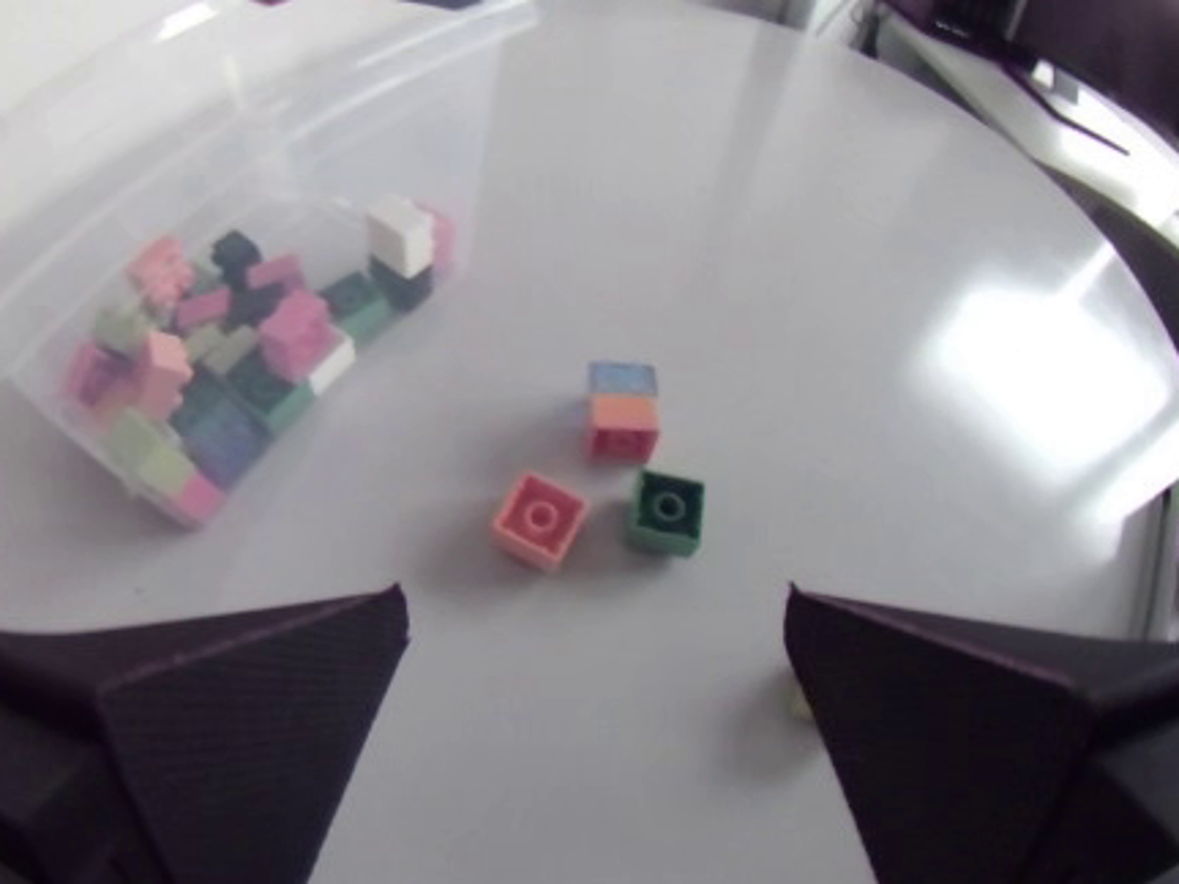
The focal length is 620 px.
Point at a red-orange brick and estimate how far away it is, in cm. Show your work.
Pixel: (539, 517)
Edge pixels: (519, 558), (556, 485)
Apparent span = √((556 - 519)² + (558 - 485)²) = 82 px
Physical span ≈ 3.7 cm
Distance from the camera = focal length · physical span / apparent span = 620 · 3.7 / 82 = 28.0 cm
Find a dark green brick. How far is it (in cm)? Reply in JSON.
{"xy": [667, 508], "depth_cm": 28.1}
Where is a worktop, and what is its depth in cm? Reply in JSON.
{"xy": [921, 328], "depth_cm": 39.8}
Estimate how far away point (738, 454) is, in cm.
32.0
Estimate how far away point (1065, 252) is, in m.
0.524
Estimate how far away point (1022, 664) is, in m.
0.048
